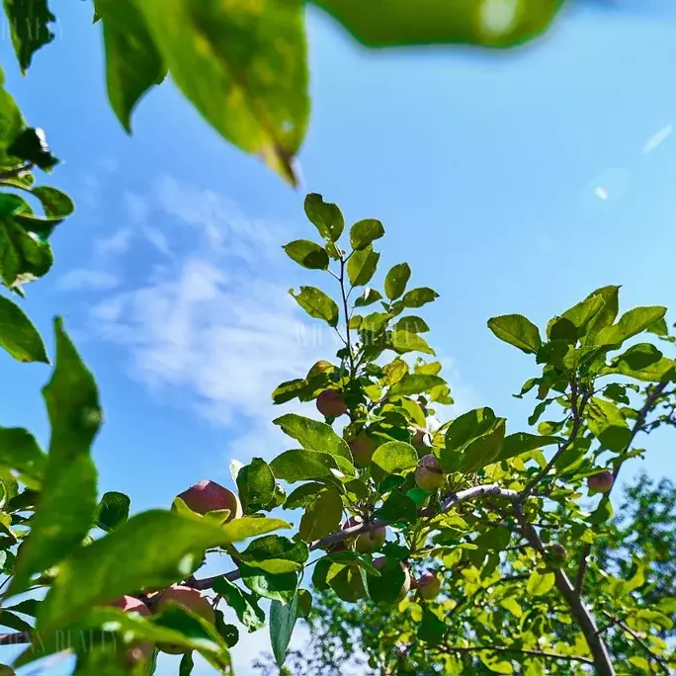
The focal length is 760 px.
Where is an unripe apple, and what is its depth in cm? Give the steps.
Pixel: (188, 603)
Edge pixels: (171, 653), (191, 587)
Size in the image = √((191 - 171)² + (653 - 587)²) = 69 px
Actual size ≈ 5.1 cm
Distance = focal length × actual size / size in the image = 760 × 5.1 / 69 = 56.2 cm
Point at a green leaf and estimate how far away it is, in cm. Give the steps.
Pixel: (63, 466)
Edge pixels: (25, 588), (63, 323)
Size in the image = √((63 - 25)² + (588 - 323)²) = 268 px
Actual size ≈ 9.2 cm
Distance = focal length × actual size / size in the image = 760 × 9.2 / 268 = 26.1 cm
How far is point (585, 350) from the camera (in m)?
0.698
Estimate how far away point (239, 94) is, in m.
0.178
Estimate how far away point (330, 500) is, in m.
0.693
